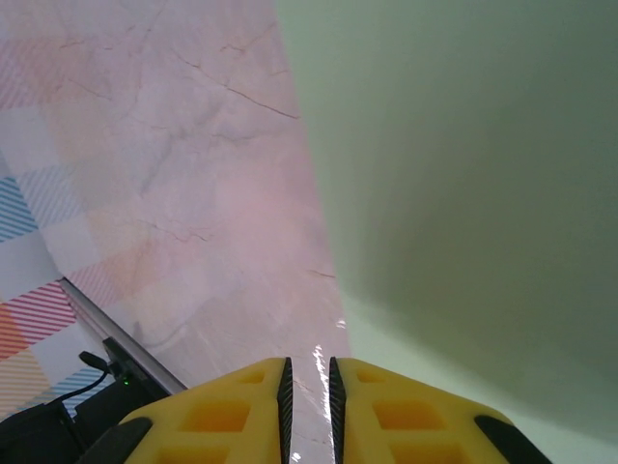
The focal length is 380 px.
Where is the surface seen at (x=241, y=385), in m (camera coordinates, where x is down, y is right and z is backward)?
(0.030, -0.012, -0.074)

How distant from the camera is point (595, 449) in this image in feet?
0.266

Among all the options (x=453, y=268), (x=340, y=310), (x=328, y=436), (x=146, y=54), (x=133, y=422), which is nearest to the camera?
(x=133, y=422)

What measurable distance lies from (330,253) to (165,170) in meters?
0.098

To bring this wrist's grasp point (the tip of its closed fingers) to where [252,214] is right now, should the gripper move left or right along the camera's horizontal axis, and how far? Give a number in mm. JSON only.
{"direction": "left", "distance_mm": 20}

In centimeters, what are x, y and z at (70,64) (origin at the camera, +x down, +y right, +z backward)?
(-9.0, -12.5, -20.1)

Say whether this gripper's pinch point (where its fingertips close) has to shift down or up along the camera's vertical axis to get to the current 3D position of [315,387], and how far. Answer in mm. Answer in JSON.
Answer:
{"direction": "down", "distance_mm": 28}

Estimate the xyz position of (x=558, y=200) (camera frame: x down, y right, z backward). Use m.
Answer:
(-0.006, 0.045, -0.067)

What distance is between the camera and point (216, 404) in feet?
0.229

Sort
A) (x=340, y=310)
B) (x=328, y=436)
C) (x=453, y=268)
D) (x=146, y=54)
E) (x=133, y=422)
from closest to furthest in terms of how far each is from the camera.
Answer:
(x=133, y=422)
(x=453, y=268)
(x=340, y=310)
(x=146, y=54)
(x=328, y=436)

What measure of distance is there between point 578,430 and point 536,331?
2.5 centimetres

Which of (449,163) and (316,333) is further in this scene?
(316,333)

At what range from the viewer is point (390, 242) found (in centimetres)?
9.8

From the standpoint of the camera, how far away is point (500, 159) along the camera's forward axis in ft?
0.233

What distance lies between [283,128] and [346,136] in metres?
0.022

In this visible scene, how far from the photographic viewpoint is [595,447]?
0.266ft

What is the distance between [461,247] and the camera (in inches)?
3.31

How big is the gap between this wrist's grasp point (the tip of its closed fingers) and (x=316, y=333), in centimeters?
4.7

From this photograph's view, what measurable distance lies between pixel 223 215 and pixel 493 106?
0.354ft

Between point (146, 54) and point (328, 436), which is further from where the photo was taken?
point (328, 436)

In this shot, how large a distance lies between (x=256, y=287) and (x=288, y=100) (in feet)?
0.266

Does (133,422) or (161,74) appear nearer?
(133,422)

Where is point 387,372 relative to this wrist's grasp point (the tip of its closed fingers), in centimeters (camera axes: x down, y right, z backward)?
(-0.6, 1.6, 1.4)

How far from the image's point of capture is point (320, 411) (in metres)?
0.162

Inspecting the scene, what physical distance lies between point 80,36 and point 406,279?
18.8 cm

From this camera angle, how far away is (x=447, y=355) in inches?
3.92

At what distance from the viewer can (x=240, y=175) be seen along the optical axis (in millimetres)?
132
